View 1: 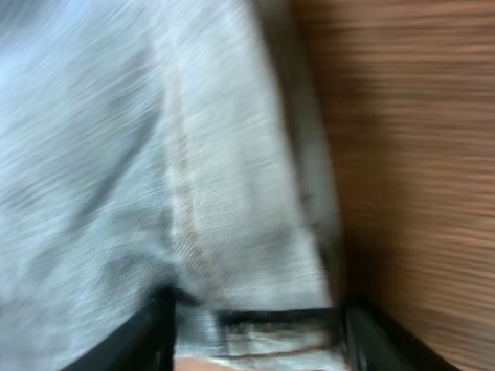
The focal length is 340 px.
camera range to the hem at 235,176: 10.0cm
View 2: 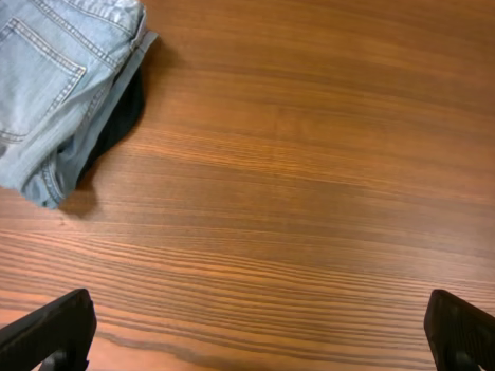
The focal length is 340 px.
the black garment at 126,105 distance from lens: 46.1cm
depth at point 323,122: 50.7cm
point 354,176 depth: 49.6cm
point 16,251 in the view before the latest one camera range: 15.7cm
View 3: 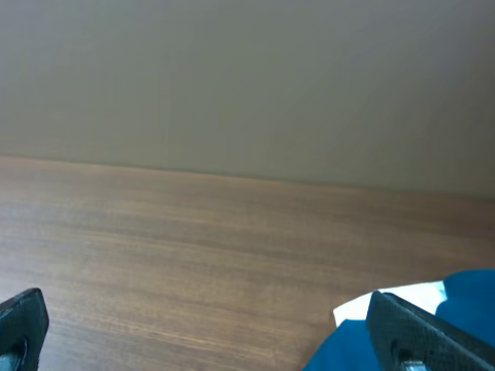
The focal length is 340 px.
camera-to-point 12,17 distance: 54.9cm
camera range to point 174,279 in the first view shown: 11.6cm
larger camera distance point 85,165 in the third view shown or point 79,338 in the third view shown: point 85,165 in the third view shown
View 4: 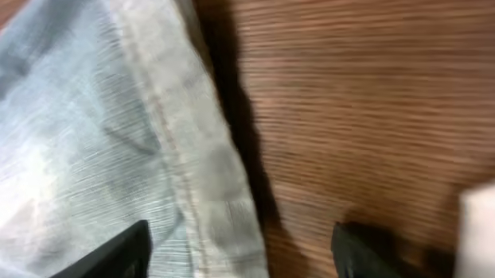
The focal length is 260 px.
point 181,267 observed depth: 13.2cm
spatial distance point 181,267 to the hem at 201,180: 5.1cm
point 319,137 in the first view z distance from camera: 9.1cm
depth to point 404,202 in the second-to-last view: 57.0cm
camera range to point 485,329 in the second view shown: 6.9cm
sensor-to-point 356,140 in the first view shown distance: 8.7cm
